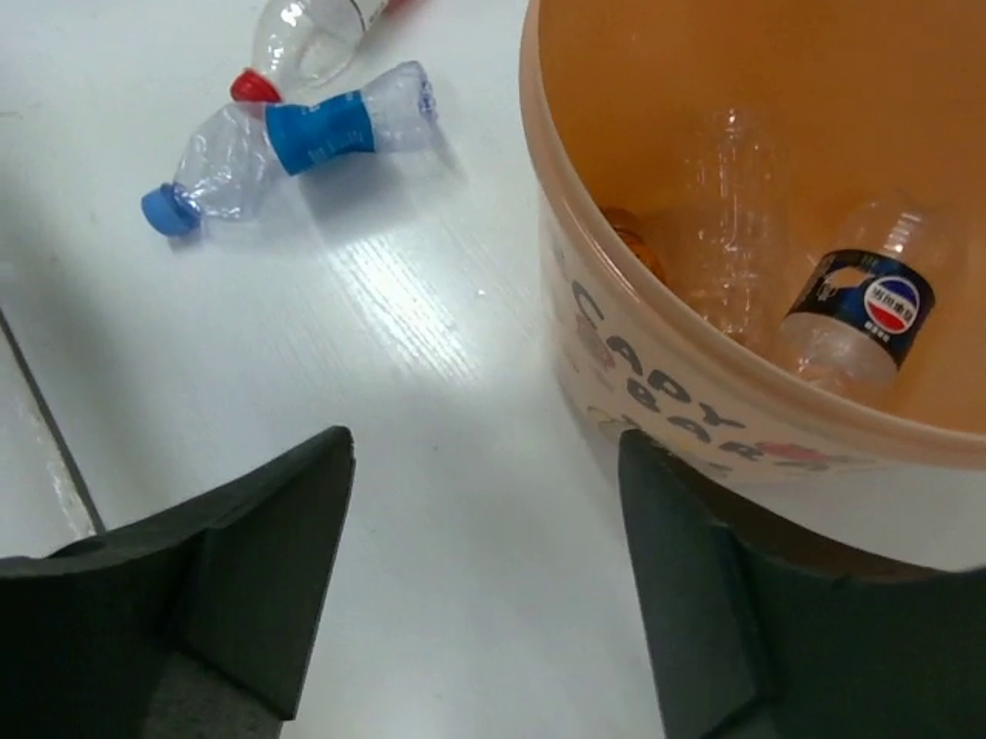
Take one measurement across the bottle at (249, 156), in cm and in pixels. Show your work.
Actual size ~ 21.0 cm
Edge pixels: (142, 201), (429, 81)
Size in the image = sqrt((429 - 142)**2 + (201 - 81)**2) = 311 px
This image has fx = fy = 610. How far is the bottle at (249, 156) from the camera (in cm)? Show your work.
Depth = focal length * actual size / size in the image = 610 * 21.0 / 311 = 41.2 cm
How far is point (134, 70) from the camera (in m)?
0.475
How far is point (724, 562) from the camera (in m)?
0.079
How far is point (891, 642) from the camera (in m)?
0.049
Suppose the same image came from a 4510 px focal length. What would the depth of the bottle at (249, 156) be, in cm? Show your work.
Depth = focal length * actual size / size in the image = 4510 * 21.0 / 311 = 304.5 cm
